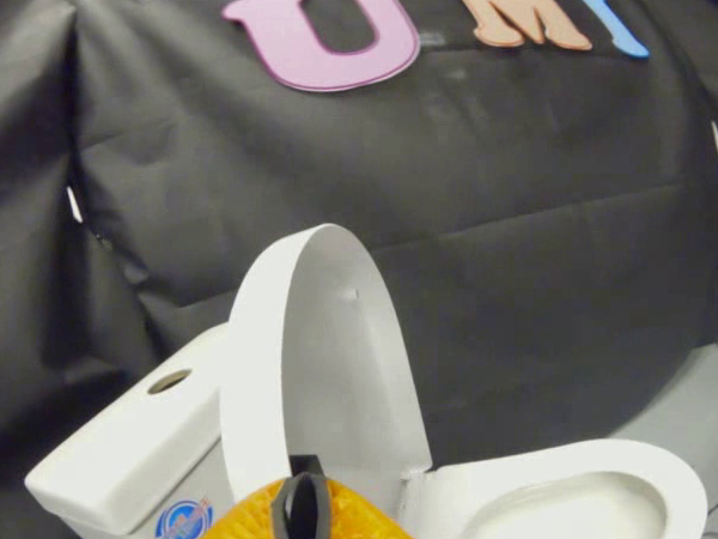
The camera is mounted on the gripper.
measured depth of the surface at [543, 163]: 63 centimeters
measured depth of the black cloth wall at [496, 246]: 65 centimeters
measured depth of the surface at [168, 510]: 17 centimeters
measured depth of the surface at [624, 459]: 35 centimeters
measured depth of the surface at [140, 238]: 59 centimeters
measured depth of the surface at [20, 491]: 20 centimeters
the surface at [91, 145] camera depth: 54 centimeters
